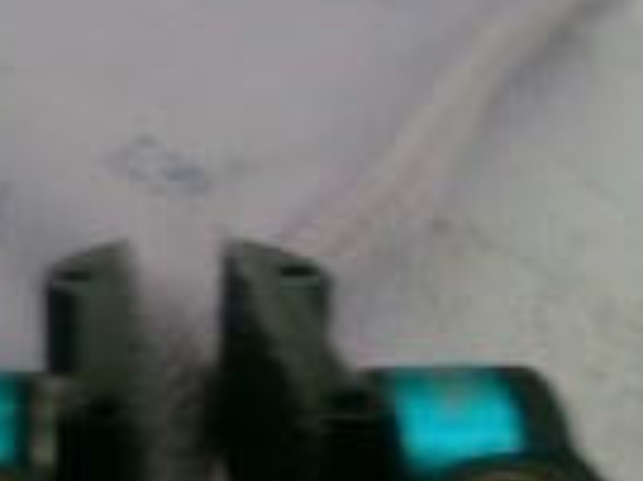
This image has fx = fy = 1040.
> Depth reading at point [521, 78]?
8 inches
> What margin of depth does point [507, 221] have over point [502, 435]?
4 inches
> Is point [21, 126] or point [635, 40] the nearer one?
point [21, 126]
